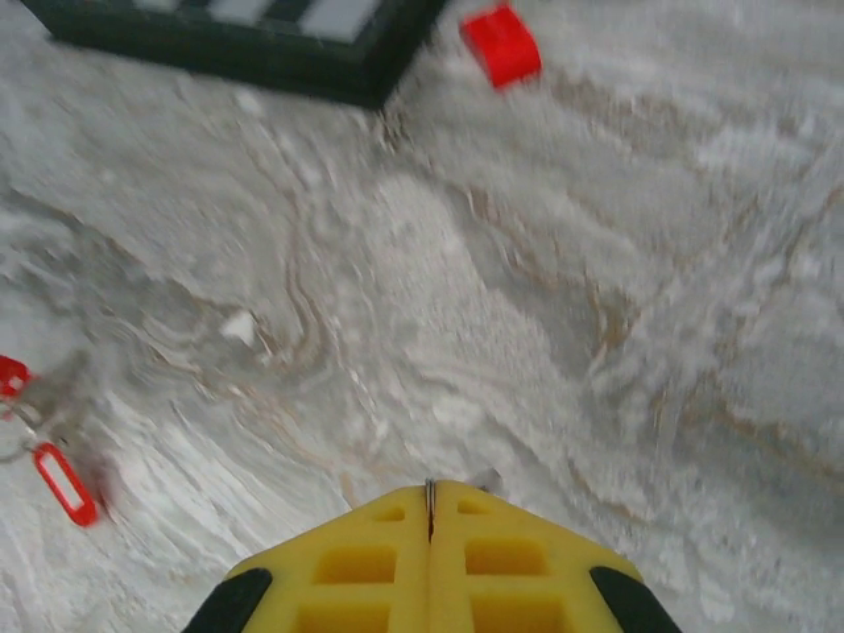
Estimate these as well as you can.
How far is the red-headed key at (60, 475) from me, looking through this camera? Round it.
26 cm
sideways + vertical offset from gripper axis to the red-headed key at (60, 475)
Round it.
19 cm to the left, 11 cm down
